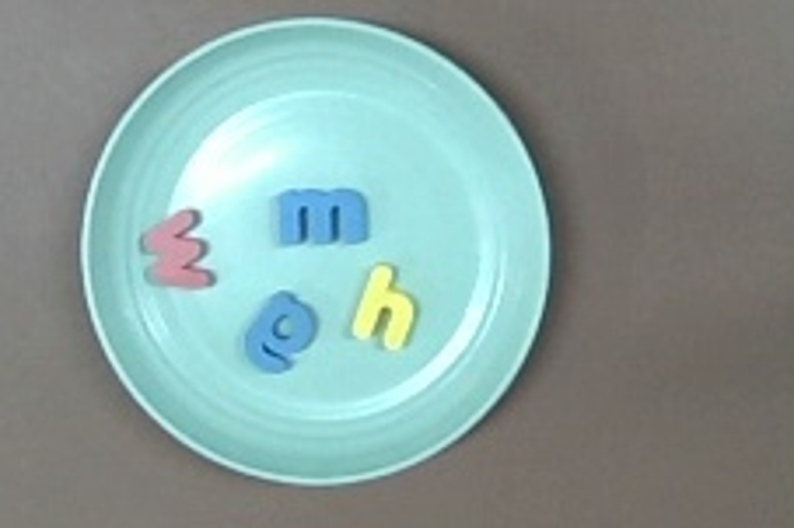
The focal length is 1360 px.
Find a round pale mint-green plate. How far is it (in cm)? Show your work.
Pixel: (320, 333)
Edge pixels: (151, 86), (480, 415)
Size in pixels = √((480 − 151)² + (415 − 86)²) = 465 px
Physical size ≈ 19.9 cm
Depth = focal length × physical size ÷ size in pixels = 1360 × 19.9 ÷ 465 = 58.2 cm
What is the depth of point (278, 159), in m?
0.596
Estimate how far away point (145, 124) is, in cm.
58.4
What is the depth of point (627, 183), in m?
0.596
